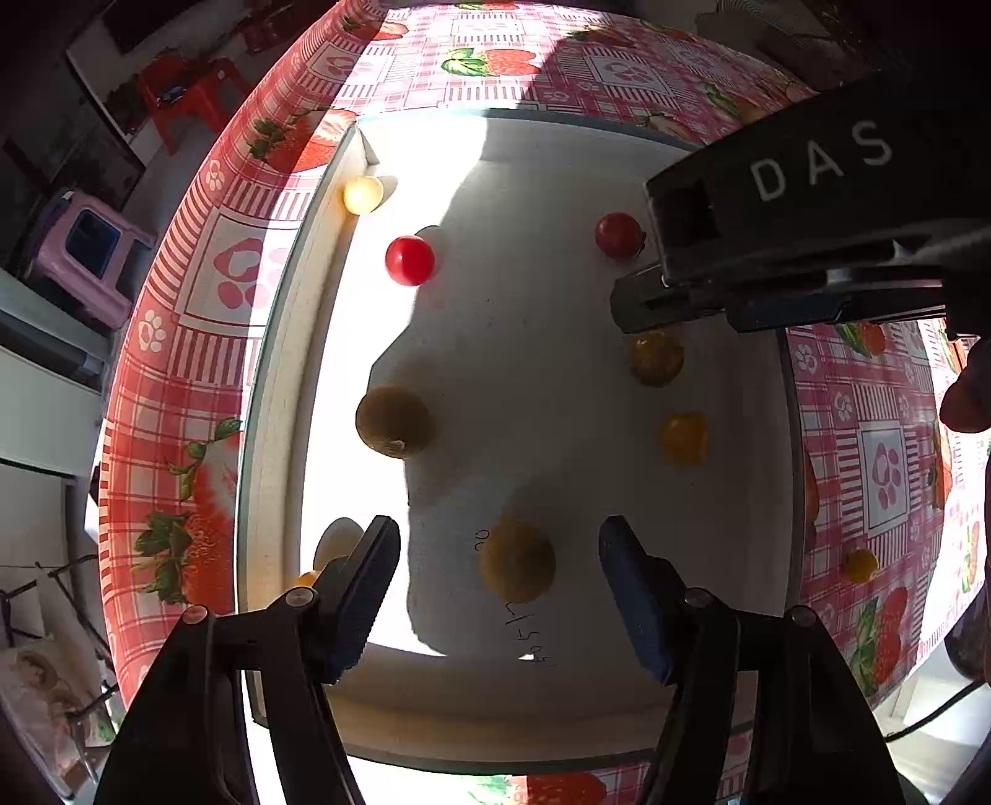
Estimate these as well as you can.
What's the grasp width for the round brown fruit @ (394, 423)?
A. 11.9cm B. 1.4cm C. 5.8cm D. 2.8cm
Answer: D.
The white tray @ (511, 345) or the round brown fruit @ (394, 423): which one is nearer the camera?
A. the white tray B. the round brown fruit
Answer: B.
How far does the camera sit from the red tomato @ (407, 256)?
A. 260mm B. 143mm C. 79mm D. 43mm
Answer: B.
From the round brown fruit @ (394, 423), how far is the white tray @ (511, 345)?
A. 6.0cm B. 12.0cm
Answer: A.
